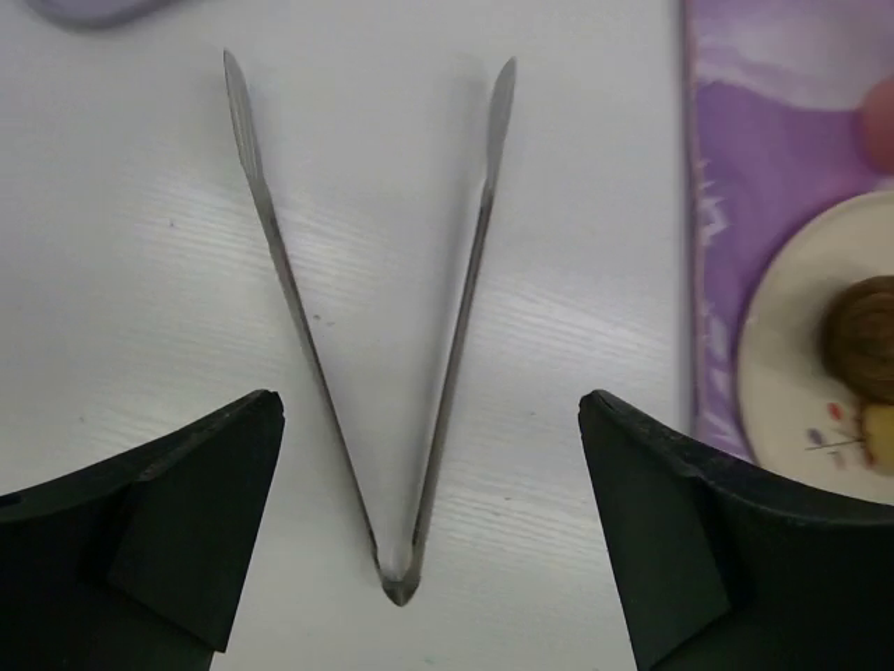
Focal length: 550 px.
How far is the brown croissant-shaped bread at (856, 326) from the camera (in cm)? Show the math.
Physical size ≈ 6.0 cm
Endpoints: (856, 284), (856, 394)
Apparent size = 394 - 284 = 110 px
Depth = focal length · physical size / apparent size = 550 · 6.0 / 110 = 30.0 cm
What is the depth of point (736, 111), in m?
0.304
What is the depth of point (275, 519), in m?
0.277
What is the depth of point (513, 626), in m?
0.303
